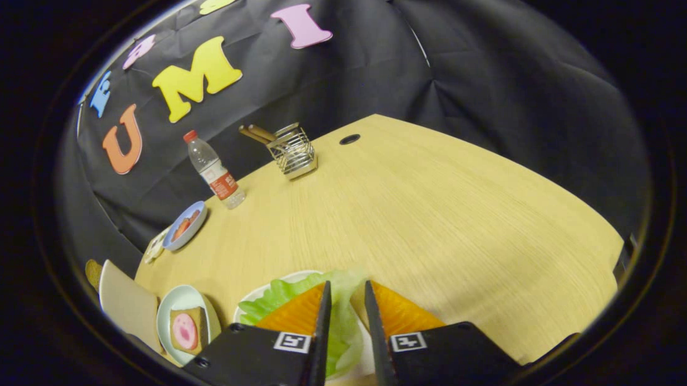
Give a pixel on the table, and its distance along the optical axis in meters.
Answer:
(448,228), 0.182 meters

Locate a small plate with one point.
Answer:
(170, 306)

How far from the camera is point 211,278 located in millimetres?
248

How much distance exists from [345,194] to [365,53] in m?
0.71

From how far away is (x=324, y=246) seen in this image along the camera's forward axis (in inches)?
9.13

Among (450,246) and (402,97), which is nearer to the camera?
(450,246)

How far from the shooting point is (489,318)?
0.291 feet

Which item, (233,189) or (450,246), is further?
(233,189)

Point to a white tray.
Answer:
[244, 306]

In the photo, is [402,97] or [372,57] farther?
[402,97]

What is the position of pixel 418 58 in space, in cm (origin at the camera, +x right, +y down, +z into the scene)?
(30.5, -65.7, 60.6)

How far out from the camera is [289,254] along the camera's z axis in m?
0.24

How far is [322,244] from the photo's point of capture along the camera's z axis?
0.769 feet

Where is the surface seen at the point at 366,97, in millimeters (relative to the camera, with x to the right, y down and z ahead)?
(86, -445, 721)

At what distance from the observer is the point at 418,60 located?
610 mm

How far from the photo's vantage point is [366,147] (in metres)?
0.42

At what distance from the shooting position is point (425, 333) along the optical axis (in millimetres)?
60

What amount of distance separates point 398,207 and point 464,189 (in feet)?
0.29

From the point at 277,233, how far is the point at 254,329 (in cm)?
23.1

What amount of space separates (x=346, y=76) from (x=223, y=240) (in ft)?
2.47
